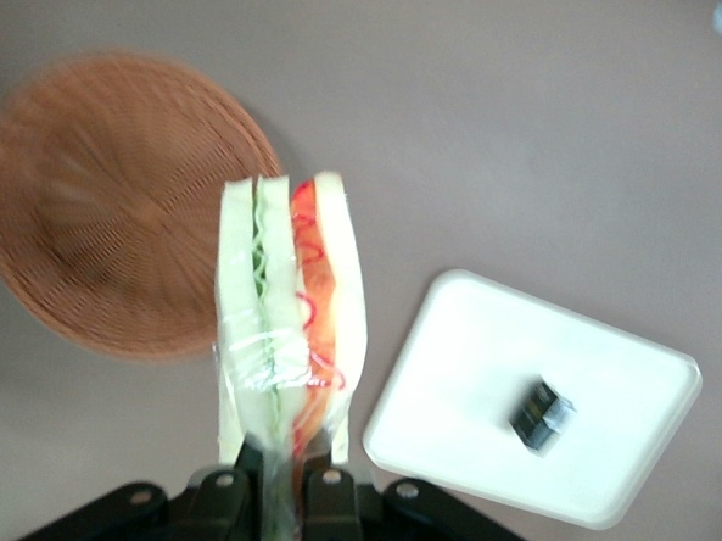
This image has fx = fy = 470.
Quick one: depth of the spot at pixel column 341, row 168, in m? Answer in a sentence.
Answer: The spot at pixel column 341, row 168 is at a depth of 0.504 m.
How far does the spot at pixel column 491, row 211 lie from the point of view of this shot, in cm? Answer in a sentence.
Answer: The distance between the lens and the spot at pixel column 491, row 211 is 53.0 cm.
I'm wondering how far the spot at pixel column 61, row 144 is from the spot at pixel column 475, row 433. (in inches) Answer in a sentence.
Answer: Between the spot at pixel column 475, row 433 and the spot at pixel column 61, row 144, the distance is 22.1 in.
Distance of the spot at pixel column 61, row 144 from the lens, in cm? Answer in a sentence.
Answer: The camera is separated from the spot at pixel column 61, row 144 by 45.3 cm.
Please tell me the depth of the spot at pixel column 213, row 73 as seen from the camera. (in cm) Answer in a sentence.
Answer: The spot at pixel column 213, row 73 has a depth from the camera of 47.0 cm.
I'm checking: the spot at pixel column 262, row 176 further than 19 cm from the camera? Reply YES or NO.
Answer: YES
